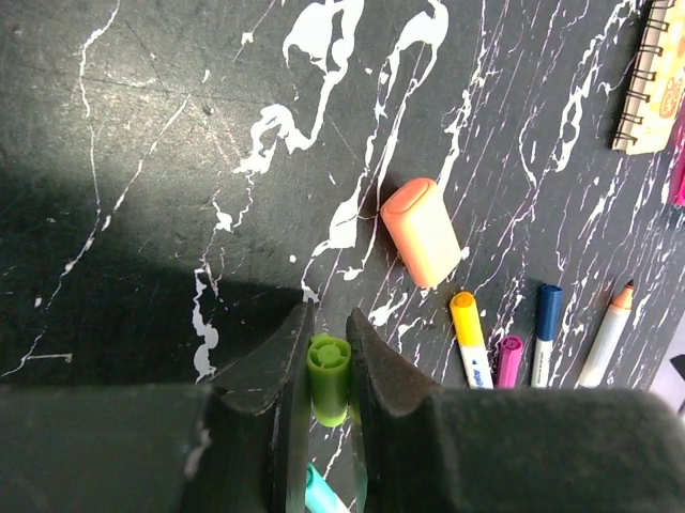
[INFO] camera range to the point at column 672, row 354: 62.4 cm
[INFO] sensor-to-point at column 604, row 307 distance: 36.2 cm
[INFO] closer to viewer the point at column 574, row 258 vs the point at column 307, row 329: the point at column 307, row 329
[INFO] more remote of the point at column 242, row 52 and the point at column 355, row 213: the point at column 355, row 213
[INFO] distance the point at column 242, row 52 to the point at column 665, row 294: 57.6 cm
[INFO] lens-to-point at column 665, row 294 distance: 49.4 cm
